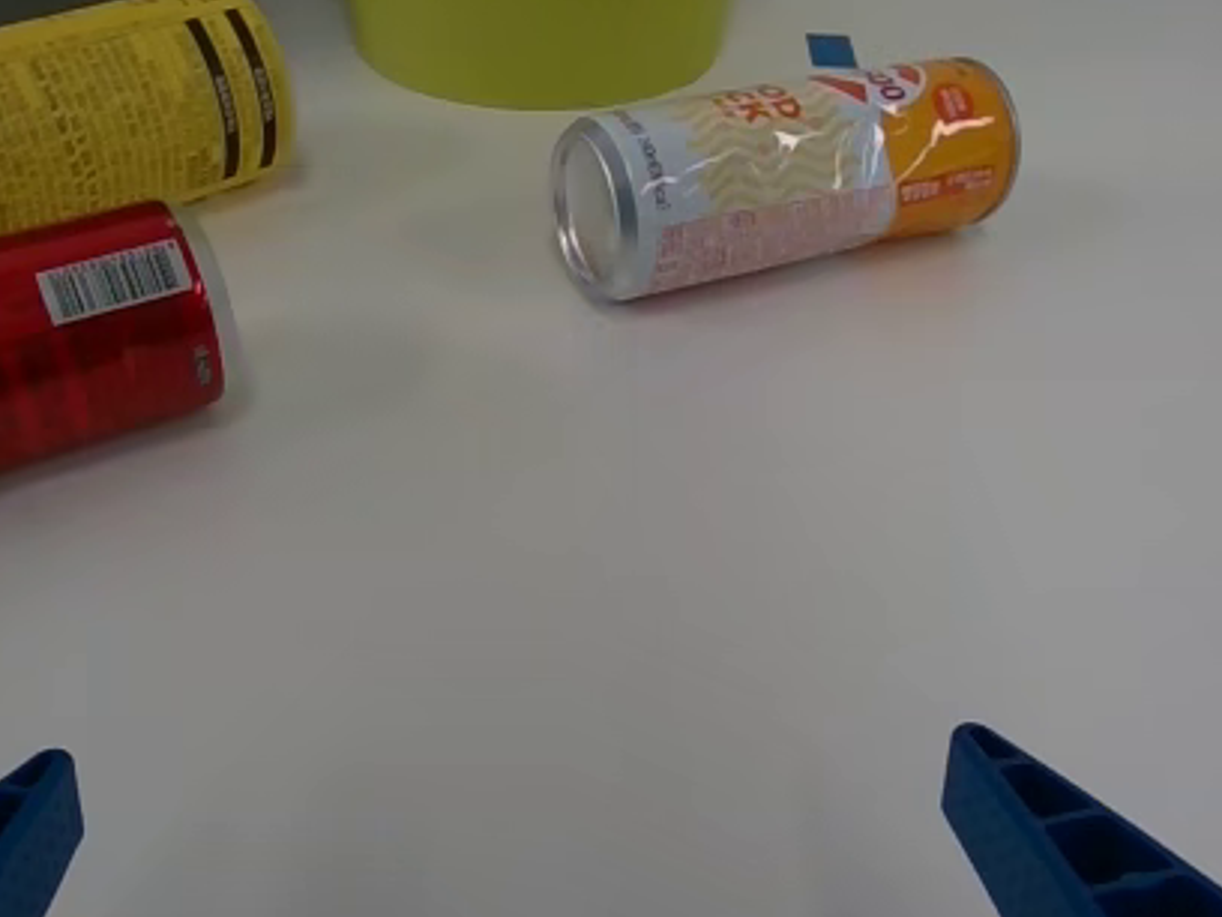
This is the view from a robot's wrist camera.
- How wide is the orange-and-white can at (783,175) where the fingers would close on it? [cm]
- Somewhere near 5.0 centimetres.
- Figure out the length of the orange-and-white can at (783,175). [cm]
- About 13.9 centimetres.
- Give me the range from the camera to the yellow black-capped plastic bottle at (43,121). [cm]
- 32.8 centimetres from the camera.
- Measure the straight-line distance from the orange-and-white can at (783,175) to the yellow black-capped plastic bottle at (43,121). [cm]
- 20.7 centimetres or so.
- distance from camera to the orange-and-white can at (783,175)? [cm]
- Estimated at 32.4 centimetres.
